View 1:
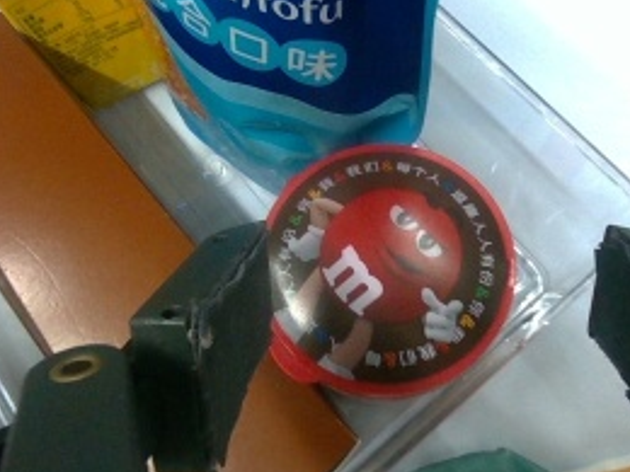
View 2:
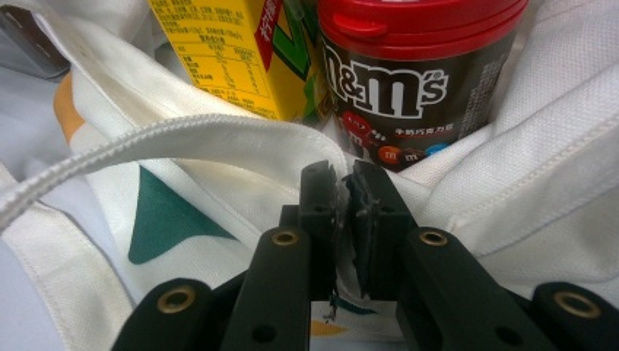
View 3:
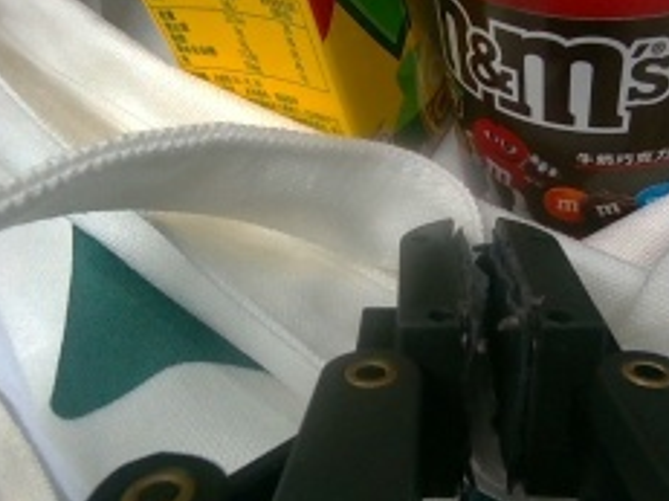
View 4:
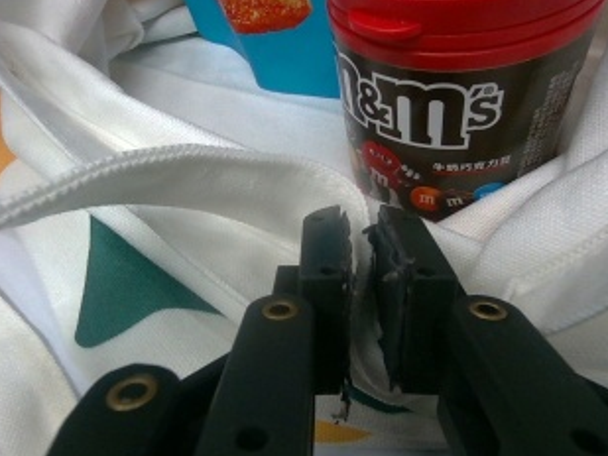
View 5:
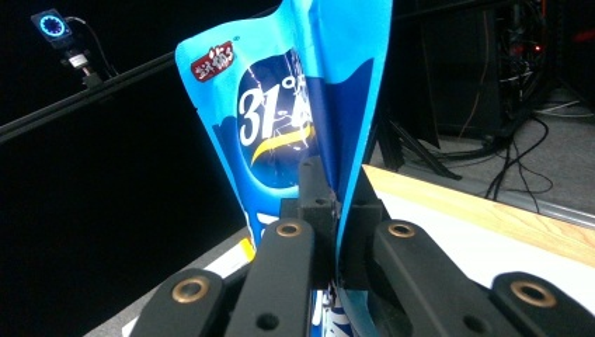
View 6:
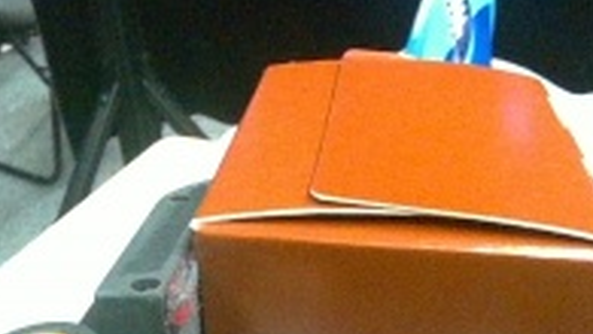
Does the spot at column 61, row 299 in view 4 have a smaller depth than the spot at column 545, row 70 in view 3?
No
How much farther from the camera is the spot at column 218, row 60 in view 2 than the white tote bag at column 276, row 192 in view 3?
0.024 meters
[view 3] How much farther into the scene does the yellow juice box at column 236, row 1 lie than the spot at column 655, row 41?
~0.023 meters
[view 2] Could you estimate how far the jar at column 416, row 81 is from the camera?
~0.096 meters
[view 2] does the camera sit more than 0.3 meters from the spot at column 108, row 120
No
